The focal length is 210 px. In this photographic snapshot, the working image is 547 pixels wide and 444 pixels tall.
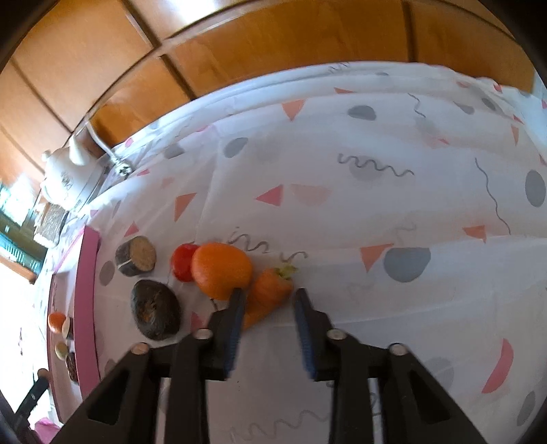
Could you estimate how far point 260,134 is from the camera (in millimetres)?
207

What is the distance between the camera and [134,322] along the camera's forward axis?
6.25 inches

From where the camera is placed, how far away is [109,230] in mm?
247

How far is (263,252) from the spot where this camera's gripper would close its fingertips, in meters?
0.036

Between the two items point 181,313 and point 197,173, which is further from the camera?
point 197,173

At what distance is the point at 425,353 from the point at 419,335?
12 mm

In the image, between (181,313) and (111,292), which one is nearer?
(181,313)

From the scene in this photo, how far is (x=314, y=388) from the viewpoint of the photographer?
0.098m

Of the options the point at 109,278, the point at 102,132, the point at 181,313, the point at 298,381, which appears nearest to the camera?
the point at 298,381

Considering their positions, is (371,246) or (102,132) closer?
(371,246)

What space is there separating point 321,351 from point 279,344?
5.3 cm

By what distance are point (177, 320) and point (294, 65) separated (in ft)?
1.179

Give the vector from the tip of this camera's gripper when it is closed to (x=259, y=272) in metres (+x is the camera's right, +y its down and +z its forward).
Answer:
(-0.007, -0.013, 0.017)

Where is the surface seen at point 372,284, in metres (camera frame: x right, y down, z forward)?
(0.064, 0.028, 0.116)

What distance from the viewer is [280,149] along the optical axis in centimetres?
19.5

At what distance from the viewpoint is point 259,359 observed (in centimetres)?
11.7

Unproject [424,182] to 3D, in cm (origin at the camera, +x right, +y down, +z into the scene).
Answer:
(12.6, -4.6, 13.2)

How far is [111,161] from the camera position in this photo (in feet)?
1.275

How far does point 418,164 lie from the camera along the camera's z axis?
0.139m

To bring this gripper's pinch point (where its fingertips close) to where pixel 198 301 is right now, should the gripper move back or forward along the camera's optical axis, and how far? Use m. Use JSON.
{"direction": "forward", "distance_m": 0.020}

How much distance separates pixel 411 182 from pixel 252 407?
0.655 feet

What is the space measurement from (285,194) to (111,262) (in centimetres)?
22.7

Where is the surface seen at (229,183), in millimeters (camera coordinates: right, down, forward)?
(-39, -54, 198)

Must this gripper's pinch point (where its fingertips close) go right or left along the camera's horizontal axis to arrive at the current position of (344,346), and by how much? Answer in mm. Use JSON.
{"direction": "right", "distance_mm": 28}

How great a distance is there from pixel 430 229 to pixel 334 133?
126 millimetres

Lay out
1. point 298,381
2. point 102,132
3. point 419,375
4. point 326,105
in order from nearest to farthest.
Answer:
point 419,375 → point 298,381 → point 326,105 → point 102,132

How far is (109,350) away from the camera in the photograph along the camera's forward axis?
15.3 cm
